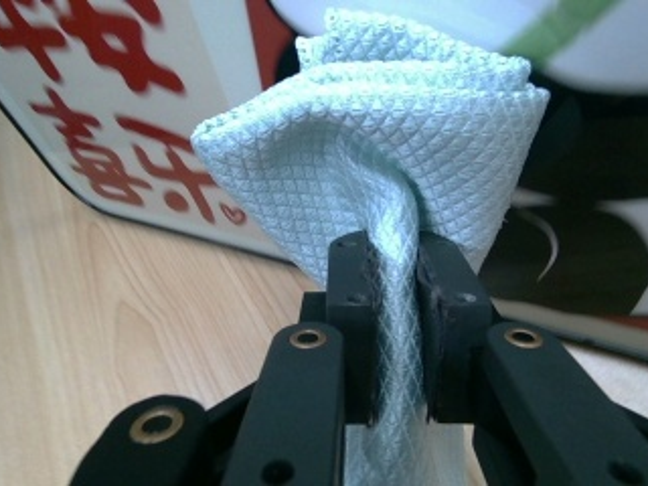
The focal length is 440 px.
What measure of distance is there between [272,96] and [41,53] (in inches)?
4.65

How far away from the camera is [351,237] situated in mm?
95

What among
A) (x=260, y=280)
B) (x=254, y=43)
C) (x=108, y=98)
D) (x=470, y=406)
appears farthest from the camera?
(x=260, y=280)

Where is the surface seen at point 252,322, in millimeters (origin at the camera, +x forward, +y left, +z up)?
(184, 29, -33)

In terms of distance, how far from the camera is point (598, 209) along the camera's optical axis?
9.7 cm

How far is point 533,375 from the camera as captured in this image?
0.061 metres

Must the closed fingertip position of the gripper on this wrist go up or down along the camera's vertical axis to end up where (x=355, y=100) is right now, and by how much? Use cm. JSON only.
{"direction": "up", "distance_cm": 3.5}

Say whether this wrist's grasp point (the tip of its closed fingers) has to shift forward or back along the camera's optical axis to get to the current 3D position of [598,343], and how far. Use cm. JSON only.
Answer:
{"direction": "forward", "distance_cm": 2.0}

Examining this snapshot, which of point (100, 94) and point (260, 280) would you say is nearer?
point (100, 94)

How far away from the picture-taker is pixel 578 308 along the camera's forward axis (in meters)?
0.124

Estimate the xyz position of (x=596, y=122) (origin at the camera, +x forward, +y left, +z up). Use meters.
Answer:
(0.084, -0.054, 0.024)

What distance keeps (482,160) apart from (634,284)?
0.063m

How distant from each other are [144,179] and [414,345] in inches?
5.74

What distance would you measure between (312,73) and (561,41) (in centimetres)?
4.6

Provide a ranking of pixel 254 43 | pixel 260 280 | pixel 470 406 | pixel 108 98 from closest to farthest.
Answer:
pixel 470 406 < pixel 254 43 < pixel 108 98 < pixel 260 280

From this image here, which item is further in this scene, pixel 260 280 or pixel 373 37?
pixel 260 280

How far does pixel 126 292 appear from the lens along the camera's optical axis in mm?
213

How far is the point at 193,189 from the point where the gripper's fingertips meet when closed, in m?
0.096

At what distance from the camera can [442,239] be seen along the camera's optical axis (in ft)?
0.306

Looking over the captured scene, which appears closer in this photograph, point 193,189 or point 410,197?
point 410,197

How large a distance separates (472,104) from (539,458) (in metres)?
0.056

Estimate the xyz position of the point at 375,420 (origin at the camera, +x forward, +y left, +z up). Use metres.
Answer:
(0.081, -0.010, -0.033)

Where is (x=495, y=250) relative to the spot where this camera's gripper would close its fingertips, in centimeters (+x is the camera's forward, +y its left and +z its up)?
(1.1, -3.3, 0.6)

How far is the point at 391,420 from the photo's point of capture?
0.080 meters

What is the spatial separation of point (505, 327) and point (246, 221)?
0.393 ft

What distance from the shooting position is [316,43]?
8.3 cm

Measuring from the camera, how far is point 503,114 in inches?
2.94
